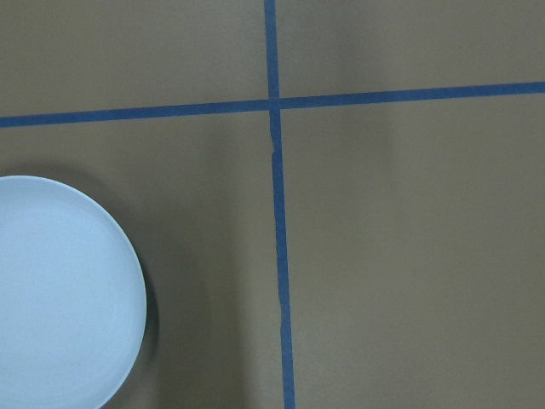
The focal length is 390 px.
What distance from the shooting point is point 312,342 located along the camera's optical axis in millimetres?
362

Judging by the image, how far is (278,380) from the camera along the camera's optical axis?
36.4 cm

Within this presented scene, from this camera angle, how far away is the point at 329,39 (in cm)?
36.3

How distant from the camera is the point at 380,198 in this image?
1.183ft

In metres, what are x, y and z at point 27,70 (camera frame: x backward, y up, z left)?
(-0.376, 0.127, 0.235)

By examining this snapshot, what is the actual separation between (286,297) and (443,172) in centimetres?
18.3

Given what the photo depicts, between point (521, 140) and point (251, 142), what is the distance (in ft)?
0.803

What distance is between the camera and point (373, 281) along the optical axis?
14.19 inches

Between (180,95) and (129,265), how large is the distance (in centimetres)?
16.3

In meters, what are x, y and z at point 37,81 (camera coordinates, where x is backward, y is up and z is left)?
(-0.375, 0.116, 0.225)

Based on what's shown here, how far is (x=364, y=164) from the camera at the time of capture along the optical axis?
361 millimetres

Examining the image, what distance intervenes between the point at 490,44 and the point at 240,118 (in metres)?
0.237

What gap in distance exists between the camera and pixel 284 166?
0.365 meters

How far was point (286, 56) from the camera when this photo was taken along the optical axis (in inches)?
14.36

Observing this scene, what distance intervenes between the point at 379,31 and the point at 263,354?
31.6 centimetres

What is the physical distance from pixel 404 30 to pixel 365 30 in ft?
0.114

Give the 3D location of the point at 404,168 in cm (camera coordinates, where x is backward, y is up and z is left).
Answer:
(-36.0, 3.2, -12.0)

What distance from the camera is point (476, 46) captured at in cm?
35.7
